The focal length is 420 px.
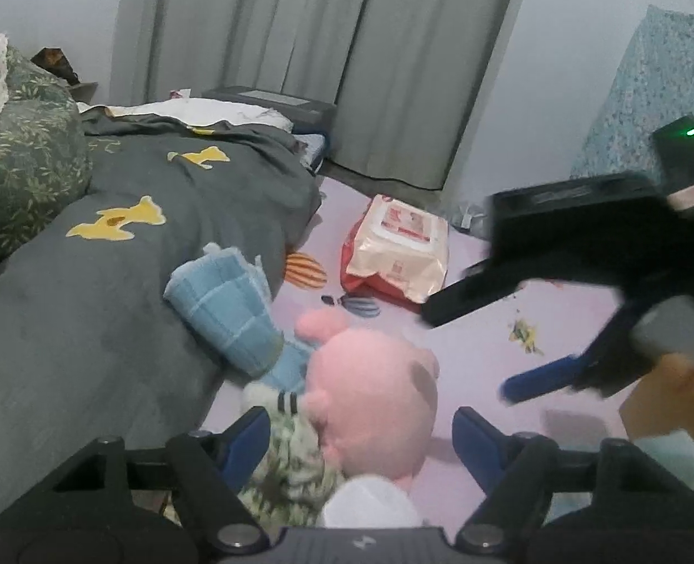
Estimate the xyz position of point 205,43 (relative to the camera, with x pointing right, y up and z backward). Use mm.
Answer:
(-848, 1438, -2077)

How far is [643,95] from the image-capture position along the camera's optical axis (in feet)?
4.43

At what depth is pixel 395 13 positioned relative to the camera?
190.8cm

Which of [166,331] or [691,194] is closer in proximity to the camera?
[691,194]

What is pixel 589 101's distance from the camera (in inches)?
66.60

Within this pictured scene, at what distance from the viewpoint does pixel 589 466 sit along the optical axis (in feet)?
0.26

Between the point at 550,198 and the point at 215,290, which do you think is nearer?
the point at 550,198

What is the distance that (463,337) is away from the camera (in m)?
0.42

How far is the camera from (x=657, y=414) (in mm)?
309

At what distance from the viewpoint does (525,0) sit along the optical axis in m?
1.51

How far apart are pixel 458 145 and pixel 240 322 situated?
2.24 m

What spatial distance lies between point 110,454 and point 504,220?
0.446 feet

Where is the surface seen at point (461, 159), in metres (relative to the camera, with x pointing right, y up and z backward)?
(0.622, 0.681, -2.157)

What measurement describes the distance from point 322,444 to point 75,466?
158 millimetres

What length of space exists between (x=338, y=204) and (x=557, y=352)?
1.192 ft

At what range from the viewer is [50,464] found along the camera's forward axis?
0.485 feet

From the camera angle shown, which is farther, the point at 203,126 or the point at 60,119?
the point at 203,126

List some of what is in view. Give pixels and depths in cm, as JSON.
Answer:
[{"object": "pink sheet", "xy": [553, 317], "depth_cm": 51.3}, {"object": "pink plush", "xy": [375, 389], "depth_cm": 22.0}, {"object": "grey quilt", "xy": [81, 317], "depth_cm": 21.4}]
